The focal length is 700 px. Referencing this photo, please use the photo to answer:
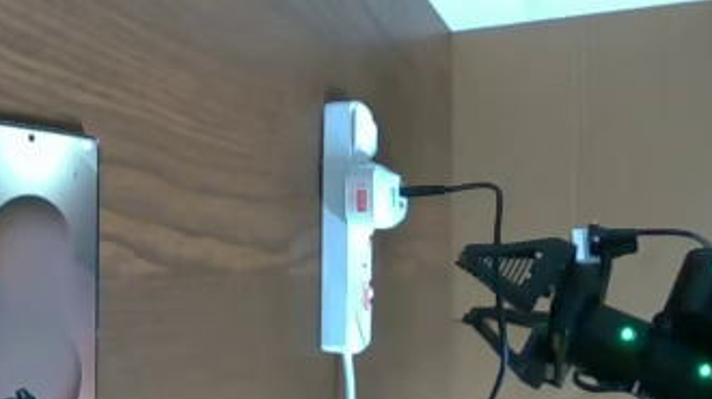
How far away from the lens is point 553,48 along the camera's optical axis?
3.131 ft

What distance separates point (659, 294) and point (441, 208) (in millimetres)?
295

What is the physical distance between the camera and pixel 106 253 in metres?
0.339

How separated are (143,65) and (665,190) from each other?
730 mm

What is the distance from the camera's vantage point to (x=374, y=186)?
0.548m

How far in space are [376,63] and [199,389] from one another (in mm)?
402

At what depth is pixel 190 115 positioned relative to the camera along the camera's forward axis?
1.333 feet

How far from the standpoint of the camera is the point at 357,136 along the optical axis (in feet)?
1.887

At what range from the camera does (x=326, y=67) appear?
58.9cm

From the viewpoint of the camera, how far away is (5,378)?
0.891ft

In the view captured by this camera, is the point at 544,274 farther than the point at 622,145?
No

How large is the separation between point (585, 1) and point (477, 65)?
0.168 m

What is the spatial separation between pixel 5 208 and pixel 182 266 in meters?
0.135

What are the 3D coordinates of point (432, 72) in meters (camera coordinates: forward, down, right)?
(0.914, -0.166, 0.100)

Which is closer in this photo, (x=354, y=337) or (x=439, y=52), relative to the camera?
(x=354, y=337)

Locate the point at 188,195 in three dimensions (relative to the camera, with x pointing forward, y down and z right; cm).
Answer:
(40.3, -0.2, -9.6)

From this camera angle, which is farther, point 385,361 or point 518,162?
point 518,162

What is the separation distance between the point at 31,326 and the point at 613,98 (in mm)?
814

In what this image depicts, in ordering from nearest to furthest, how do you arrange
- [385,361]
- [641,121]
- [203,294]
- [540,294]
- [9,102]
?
1. [9,102]
2. [203,294]
3. [540,294]
4. [385,361]
5. [641,121]

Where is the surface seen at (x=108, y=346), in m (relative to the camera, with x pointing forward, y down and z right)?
(0.339, 0.071, -0.119)

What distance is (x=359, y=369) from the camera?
25.22 inches

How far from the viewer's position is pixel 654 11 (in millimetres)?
910

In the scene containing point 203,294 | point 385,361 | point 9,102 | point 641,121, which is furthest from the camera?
point 641,121
